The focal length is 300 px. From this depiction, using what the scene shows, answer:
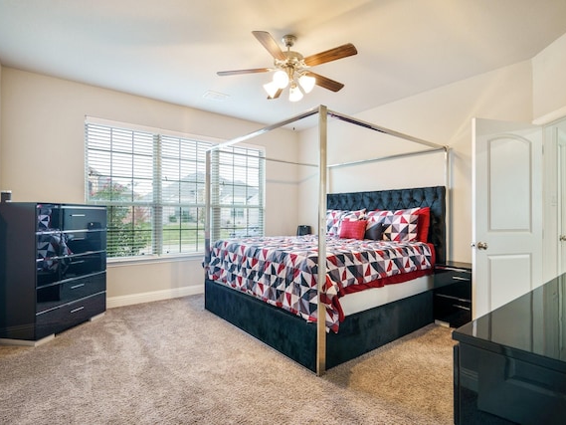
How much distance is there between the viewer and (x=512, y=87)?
3.07 metres

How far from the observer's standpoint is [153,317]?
3459mm

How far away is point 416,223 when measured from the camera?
3.43 metres

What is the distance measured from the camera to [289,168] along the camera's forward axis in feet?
18.2

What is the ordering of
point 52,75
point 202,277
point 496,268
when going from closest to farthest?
1. point 496,268
2. point 52,75
3. point 202,277

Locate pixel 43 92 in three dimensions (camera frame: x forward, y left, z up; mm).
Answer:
(3445, 2656, 1335)

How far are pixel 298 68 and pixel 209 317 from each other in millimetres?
2727

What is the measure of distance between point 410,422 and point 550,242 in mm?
2496

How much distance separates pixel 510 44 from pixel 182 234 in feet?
14.1

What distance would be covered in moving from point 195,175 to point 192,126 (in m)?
0.71

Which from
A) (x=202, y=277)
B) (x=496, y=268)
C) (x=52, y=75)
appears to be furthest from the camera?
(x=202, y=277)

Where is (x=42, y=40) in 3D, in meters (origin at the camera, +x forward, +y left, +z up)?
(2.75, 2.13, 1.52)

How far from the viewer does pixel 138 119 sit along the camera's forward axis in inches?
160

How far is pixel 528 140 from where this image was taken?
279 centimetres

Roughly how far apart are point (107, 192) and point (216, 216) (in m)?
1.48

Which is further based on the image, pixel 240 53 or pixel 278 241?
pixel 278 241

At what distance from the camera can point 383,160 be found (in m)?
4.21

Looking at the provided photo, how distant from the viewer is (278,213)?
17.6 ft

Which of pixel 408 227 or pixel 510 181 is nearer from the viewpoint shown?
pixel 510 181

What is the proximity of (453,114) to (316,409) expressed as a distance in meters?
3.39

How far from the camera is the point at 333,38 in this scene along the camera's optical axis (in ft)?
8.59

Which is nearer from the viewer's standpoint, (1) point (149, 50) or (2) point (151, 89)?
(1) point (149, 50)

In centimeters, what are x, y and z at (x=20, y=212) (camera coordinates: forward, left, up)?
(274, 231, 0)
